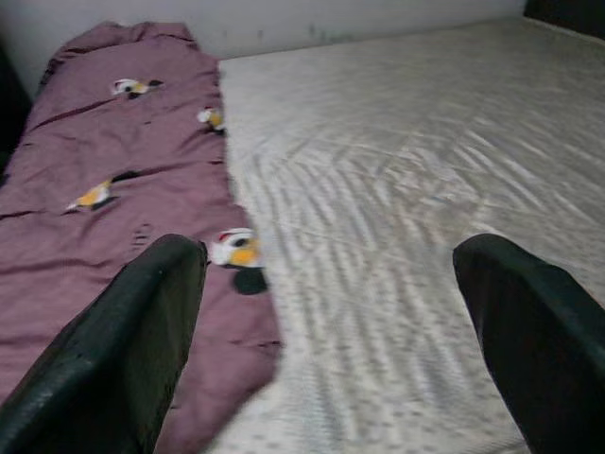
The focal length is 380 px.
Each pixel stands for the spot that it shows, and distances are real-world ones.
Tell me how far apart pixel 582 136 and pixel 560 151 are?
0.090 m

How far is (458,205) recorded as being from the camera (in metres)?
0.643

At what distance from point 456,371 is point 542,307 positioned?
408 mm

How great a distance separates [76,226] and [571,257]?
0.756 m

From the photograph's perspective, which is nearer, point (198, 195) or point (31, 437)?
point (31, 437)

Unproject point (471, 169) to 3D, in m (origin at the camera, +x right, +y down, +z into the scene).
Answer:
(0.313, -0.101, 0.718)

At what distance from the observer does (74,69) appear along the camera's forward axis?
1062 millimetres

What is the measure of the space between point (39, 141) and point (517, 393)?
1.047 metres

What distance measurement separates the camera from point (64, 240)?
60.4 centimetres

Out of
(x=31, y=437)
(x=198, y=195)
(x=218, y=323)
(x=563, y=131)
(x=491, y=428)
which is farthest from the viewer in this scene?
(x=563, y=131)

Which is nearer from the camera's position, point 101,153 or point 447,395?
point 447,395

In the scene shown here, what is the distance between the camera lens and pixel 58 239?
609 mm

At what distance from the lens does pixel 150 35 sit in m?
1.169

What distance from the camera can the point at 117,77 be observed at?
1.048 m

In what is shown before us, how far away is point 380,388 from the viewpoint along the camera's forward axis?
417mm

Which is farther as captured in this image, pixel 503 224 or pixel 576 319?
pixel 503 224

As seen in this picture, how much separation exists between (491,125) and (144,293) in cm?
91.8

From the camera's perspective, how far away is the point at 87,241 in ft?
1.953

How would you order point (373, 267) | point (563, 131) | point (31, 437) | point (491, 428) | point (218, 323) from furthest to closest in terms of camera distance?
point (563, 131), point (373, 267), point (218, 323), point (491, 428), point (31, 437)

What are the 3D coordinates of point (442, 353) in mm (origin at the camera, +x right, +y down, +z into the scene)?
(160, 149, 444)

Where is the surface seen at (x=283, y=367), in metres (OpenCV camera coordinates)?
(-0.024, 0.165, 0.442)

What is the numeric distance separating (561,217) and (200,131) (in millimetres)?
705

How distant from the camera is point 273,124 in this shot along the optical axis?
0.911 meters
